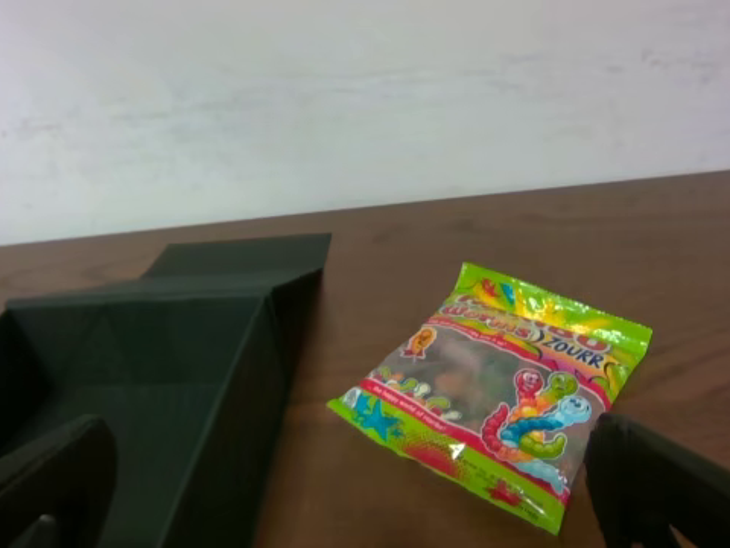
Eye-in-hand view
Query: Give me the range from the camera to point [504, 280].
Result: The camera is 39.0 cm from point [504, 280].
Query: What's the depth of point [286, 101] in this frame?
Result: Roughly 55.5 cm from the viewpoint.
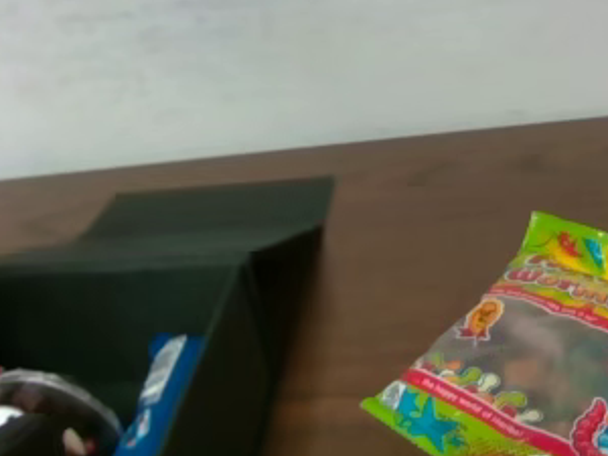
Query: Give me the range from the camera to point [122, 205].
Result: The camera is 58.3 cm from point [122, 205].
Query: What's the depth of point [187, 317] in this frame?
Result: Roughly 35.5 cm from the viewpoint.
